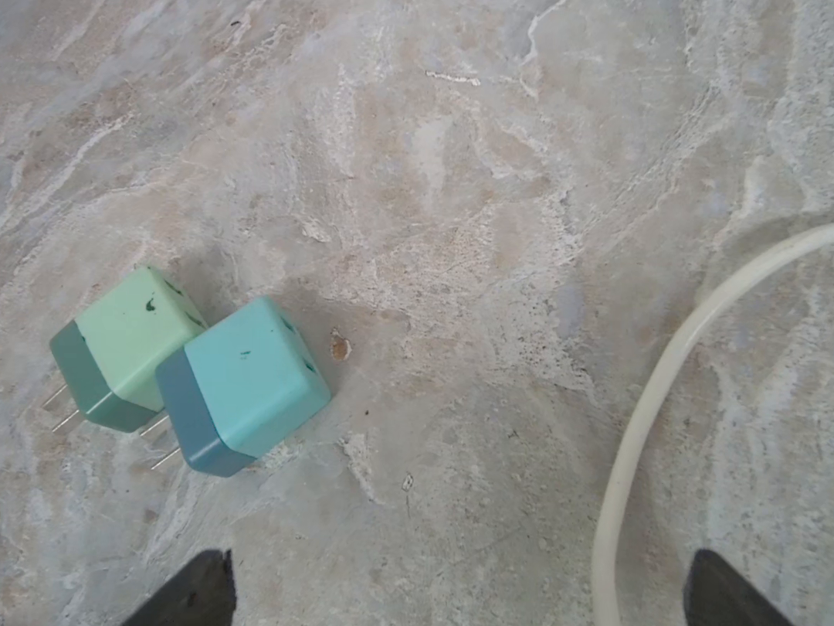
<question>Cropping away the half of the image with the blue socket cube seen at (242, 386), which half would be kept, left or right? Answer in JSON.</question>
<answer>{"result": "right"}</answer>
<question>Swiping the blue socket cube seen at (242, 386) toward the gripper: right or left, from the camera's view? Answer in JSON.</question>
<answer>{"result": "right"}</answer>
